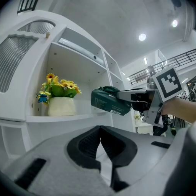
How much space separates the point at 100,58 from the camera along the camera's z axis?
0.483 meters

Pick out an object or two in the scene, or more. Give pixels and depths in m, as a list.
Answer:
- pack (108, 100): 0.199 m

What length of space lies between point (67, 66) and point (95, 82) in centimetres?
26.1

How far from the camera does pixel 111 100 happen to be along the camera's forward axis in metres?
0.196

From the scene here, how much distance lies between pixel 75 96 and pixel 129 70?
5268mm

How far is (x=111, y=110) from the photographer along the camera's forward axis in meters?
0.217

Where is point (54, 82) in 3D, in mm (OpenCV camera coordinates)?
(-176, -61, 199)

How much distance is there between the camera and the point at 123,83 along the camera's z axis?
609 mm

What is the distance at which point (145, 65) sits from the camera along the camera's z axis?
10.894ft

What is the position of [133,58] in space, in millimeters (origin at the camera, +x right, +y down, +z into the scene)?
(2684, -3041, 3459)

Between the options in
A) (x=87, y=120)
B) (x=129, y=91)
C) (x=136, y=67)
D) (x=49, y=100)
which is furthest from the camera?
(x=136, y=67)

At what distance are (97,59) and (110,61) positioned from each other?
0.398 metres

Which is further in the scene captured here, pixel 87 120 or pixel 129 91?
pixel 87 120

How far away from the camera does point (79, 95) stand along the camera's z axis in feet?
1.576

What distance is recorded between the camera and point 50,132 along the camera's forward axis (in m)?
0.262

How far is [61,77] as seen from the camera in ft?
1.300

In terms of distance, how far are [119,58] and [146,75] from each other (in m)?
2.358

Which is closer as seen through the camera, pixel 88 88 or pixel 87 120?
pixel 87 120
